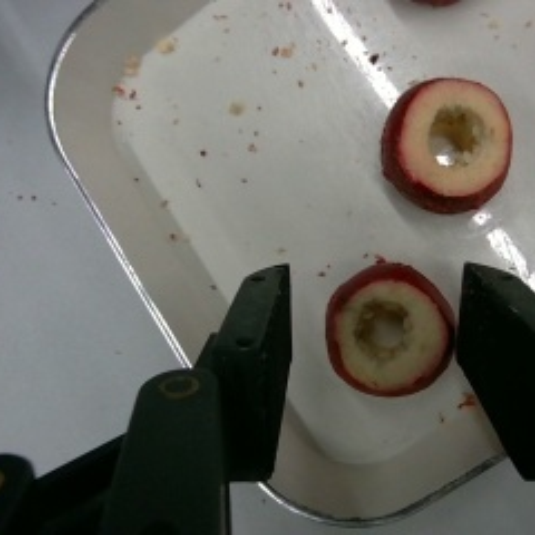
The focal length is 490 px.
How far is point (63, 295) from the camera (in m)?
0.146
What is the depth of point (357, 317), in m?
0.108
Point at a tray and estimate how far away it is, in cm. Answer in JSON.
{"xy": [221, 99], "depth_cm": 13.7}
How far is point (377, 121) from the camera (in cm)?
12.8
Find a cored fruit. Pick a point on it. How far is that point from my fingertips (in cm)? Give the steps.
Where the fingertips would meet: pixel (371, 304), depth ≈ 11.2 cm
Cored fruit: pixel (388, 319), depth ≈ 11.1 cm
Ahead = object depth − fingertip depth = 11.1 − 11.2 = -0.1 cm
Right of the fingertips ≈ 0.4 cm
Down from the fingertips ≈ 0.3 cm
Straight-line distance = √(ahead² + right² + down²) = √((-0.1)² + 0.4² + 0.3²) = 0.5 cm
